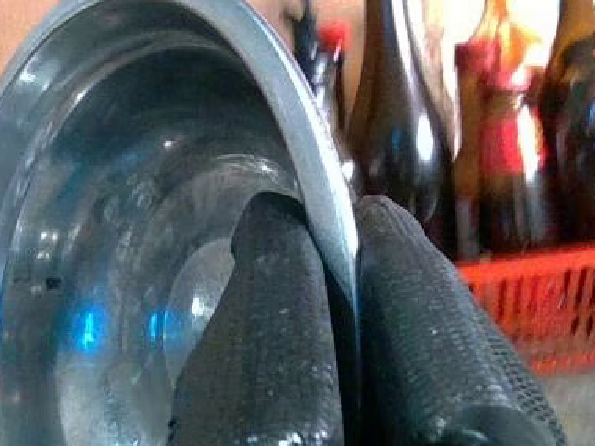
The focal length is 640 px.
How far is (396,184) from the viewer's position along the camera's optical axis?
0.40 m

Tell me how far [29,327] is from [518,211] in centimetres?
30.9

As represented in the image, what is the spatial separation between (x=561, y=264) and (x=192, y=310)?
26.1cm

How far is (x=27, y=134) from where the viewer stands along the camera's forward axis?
6.26 inches

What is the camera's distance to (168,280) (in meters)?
0.17

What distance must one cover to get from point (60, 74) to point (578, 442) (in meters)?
0.31

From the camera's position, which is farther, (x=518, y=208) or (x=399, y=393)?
(x=518, y=208)

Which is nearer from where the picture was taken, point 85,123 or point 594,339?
point 85,123

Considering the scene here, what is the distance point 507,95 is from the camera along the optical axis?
0.40m

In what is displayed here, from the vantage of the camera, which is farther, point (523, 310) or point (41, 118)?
point (523, 310)

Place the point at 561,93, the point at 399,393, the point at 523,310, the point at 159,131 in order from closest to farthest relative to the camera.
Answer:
the point at 399,393
the point at 159,131
the point at 523,310
the point at 561,93

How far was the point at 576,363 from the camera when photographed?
39.4 cm

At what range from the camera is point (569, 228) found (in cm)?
41.4

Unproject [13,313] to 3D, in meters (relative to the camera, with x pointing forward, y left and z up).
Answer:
(0.172, 0.077, -0.024)

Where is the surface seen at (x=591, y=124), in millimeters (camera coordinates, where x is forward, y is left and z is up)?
(394, -180, 61)

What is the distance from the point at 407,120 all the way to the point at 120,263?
0.27 m

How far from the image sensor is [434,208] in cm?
40.5

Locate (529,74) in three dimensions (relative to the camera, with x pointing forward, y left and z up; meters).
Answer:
(0.404, -0.147, 0.095)

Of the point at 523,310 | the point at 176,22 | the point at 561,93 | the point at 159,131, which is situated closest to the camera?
the point at 176,22

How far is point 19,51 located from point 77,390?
0.290ft

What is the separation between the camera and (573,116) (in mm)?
400

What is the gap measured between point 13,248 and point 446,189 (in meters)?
0.29

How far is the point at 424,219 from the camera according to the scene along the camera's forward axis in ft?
1.33
